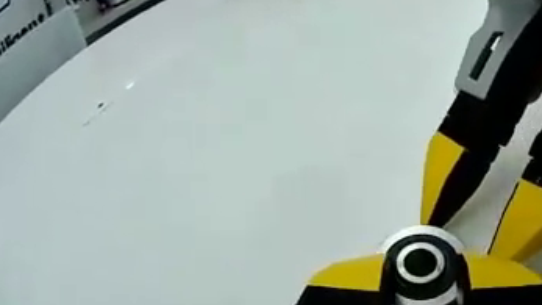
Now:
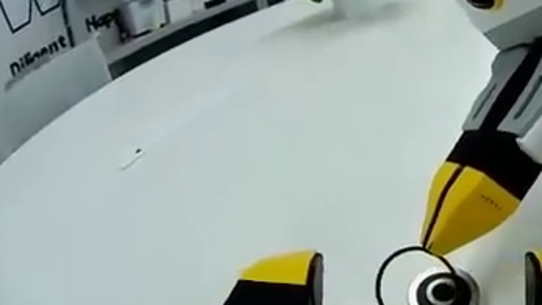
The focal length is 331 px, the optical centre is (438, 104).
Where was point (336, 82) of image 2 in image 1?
[313, 21]
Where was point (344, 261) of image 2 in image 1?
[312, 210]
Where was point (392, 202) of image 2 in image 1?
[371, 139]
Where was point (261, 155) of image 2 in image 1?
[227, 97]
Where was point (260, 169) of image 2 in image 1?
[224, 112]
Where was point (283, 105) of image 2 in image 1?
[255, 47]
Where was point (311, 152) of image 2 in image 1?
[281, 90]
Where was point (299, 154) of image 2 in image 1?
[267, 92]
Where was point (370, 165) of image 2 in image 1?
[347, 99]
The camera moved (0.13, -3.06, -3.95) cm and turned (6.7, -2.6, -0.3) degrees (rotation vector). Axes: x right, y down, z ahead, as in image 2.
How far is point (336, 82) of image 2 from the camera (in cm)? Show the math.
Same point in image 1: (313, 21)
Lens distortion: too large to triangulate
Estimated depth ≈ 47.9 cm
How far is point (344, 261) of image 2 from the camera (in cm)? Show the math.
Same point in image 1: (312, 210)
Lens distortion: too large to triangulate
Estimated depth ≈ 20.8 cm
